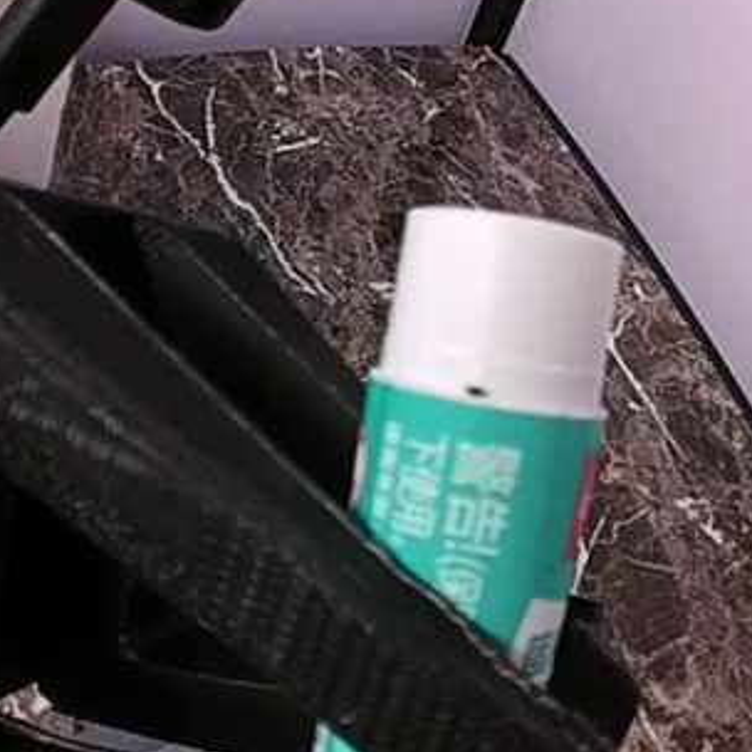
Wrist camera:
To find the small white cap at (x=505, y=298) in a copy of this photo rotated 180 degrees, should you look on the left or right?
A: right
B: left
B
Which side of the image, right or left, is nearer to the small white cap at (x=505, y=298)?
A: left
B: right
B
